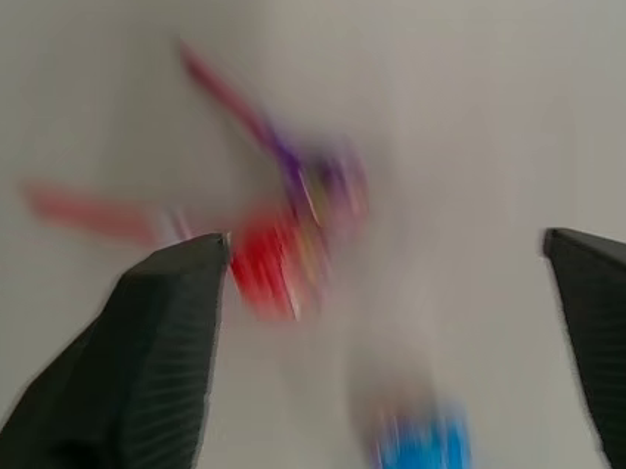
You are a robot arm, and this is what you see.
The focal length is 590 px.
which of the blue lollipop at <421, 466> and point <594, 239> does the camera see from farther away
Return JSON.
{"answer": "blue lollipop at <421, 466>"}

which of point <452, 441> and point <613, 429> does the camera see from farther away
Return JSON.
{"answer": "point <452, 441>"}

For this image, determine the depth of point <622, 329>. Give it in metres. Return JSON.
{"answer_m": 0.074}

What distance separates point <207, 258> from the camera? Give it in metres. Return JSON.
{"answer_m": 0.089}

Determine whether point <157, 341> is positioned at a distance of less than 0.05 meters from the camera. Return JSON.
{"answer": false}

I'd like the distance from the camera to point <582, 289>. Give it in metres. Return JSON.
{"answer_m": 0.087}

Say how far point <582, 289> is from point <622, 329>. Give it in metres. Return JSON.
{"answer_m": 0.013}

